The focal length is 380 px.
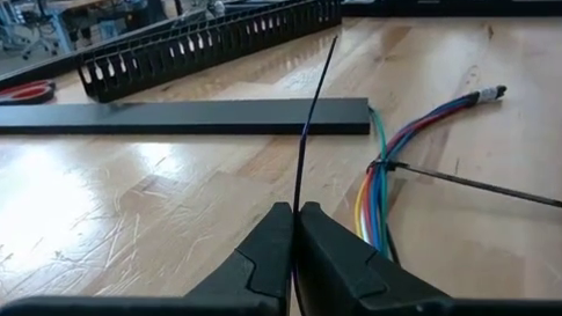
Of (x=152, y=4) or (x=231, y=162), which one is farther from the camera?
(x=152, y=4)

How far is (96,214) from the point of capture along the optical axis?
0.222 m

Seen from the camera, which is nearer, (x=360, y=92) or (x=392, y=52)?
(x=360, y=92)

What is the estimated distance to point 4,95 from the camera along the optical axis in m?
0.417

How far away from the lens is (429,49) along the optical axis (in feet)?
1.474

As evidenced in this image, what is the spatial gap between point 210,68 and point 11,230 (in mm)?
303

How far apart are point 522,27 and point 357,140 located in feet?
1.203

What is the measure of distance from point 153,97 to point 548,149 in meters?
0.344

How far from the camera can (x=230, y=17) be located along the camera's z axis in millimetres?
525

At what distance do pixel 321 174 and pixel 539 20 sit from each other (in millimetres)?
465

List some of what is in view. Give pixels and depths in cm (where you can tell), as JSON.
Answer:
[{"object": "cables", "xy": [380, 182]}, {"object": "black ziptie", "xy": [308, 119]}, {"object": "thin black strap", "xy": [509, 191], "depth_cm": 21.1}]

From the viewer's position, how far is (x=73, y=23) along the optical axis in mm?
3386

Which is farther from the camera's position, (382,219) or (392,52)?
(392,52)

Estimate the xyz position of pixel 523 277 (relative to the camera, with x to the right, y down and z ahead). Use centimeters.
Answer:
(10.1, 5.0, 16.4)

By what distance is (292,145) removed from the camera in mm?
278

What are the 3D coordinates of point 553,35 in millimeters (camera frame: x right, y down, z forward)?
(315, -143, 454)

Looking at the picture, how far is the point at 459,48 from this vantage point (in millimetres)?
443

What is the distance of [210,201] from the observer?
0.224 meters
